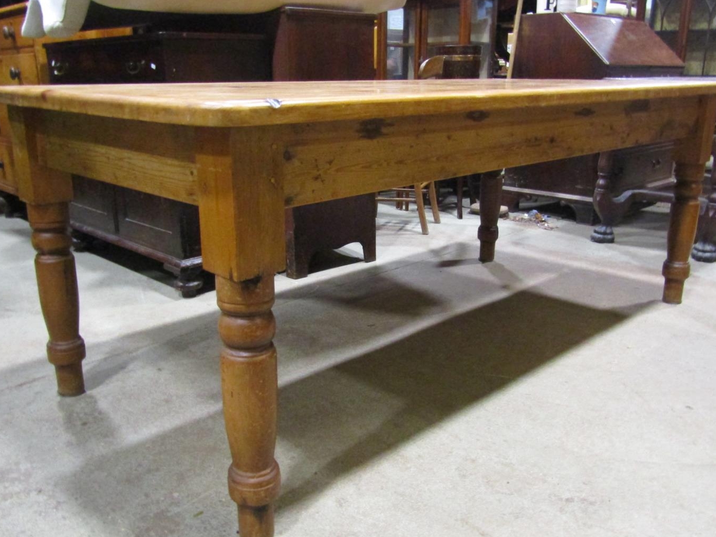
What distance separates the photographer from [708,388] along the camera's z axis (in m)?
1.52

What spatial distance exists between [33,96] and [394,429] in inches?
34.8

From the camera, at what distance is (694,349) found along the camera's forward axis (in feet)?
5.70

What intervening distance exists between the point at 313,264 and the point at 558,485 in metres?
1.48

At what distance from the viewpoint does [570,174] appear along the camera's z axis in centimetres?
311

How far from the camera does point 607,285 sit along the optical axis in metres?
2.26

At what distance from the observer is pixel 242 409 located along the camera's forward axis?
950 mm

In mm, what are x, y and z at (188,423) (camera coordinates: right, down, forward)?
(-346, 316, 1362)

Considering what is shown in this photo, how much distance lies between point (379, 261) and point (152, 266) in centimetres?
85

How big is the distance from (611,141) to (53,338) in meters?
1.33

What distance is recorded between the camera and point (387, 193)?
389cm

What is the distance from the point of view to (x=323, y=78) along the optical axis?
2.17m

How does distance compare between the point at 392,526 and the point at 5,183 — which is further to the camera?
the point at 5,183

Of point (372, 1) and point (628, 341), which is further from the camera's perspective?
point (372, 1)

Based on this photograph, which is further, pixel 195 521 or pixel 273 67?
pixel 273 67

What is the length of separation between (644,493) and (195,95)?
0.97m

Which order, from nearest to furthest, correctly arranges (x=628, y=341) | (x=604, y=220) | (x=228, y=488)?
(x=228, y=488)
(x=628, y=341)
(x=604, y=220)

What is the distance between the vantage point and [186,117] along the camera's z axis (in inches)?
30.9

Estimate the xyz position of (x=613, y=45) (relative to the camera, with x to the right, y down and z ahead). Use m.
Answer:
(1.13, -0.98, 2.98)

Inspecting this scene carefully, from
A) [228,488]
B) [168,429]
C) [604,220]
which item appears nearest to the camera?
[228,488]

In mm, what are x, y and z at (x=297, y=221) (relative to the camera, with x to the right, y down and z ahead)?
(-204, -160, 2272)

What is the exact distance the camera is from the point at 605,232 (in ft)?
9.29

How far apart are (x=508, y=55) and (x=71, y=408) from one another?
340 centimetres
